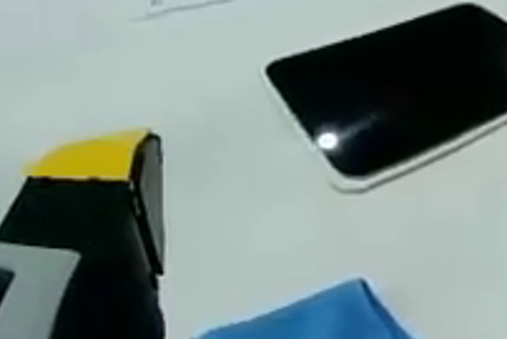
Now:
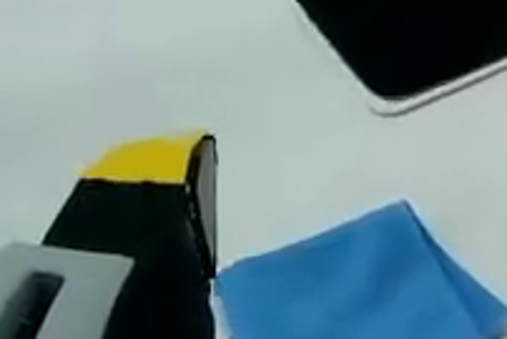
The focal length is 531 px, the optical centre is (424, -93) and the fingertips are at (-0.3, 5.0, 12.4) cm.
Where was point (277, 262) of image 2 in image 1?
[246, 332]
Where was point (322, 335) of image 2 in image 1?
out of view
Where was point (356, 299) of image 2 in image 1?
out of view
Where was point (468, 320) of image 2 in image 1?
out of view
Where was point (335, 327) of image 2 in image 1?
out of view
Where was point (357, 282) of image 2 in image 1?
out of view
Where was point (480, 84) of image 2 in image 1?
[441, 160]
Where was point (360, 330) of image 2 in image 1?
out of view
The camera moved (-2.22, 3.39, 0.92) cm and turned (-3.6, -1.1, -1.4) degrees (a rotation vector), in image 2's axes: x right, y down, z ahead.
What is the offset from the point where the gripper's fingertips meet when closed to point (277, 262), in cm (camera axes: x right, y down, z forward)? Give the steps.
Same point in image 1: (246, 332)
Lens distortion: too large to triangulate
Estimated depth ≈ 18.0 cm
Right of the camera ≈ -6.2 cm
Down from the camera ≈ 14.9 cm
From the fingertips = (right, down, depth) - fingertips = (-6.2, 14.9, 18.0) - (-0.3, 5.0, 12.4) = (-5.9, 9.9, 5.6) cm
Would closing now pinch that exact spot? no
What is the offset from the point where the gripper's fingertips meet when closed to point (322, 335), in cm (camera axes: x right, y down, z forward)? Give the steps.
Same point in image 1: out of view, so can't triangulate
Estimated depth ≈ 15.3 cm
Right of the camera ≈ -3.9 cm
Down from the camera ≈ 16.5 cm
From the fingertips = (right, down, depth) - fingertips = (-3.9, 16.5, 15.3) - (-0.3, 5.0, 12.4) = (-3.6, 11.5, 2.9) cm
Would closing now pinch that exact spot? no
